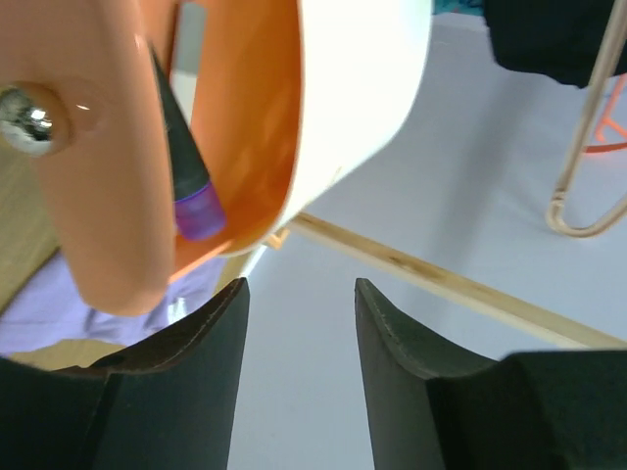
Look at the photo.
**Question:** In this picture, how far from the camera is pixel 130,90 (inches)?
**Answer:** 3.8

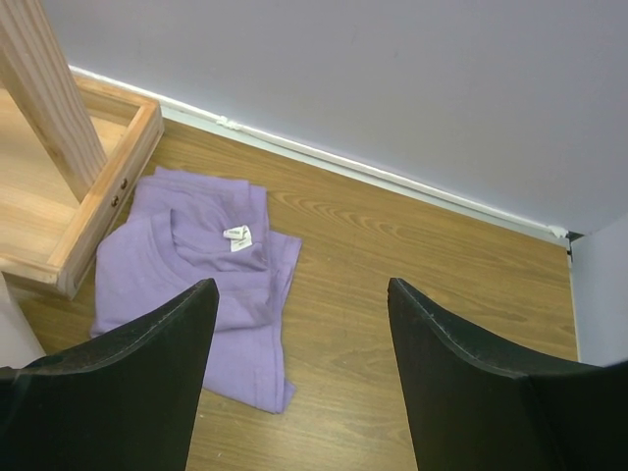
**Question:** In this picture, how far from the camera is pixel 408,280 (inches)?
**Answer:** 18.7

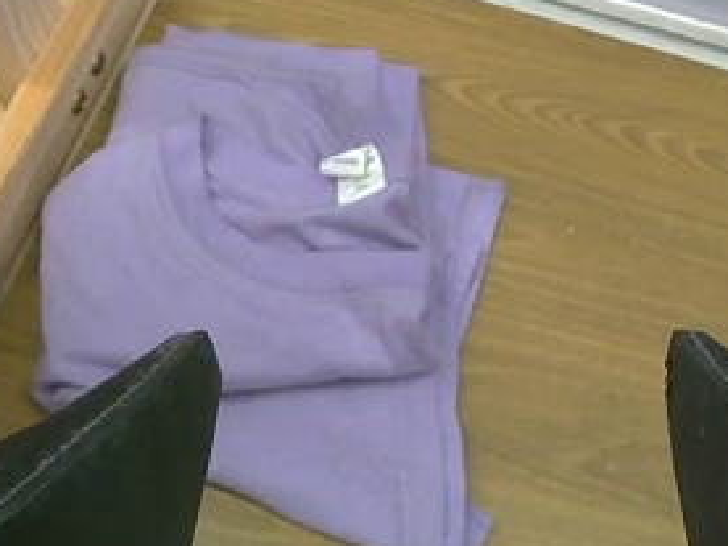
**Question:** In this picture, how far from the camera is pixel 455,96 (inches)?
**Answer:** 21.5

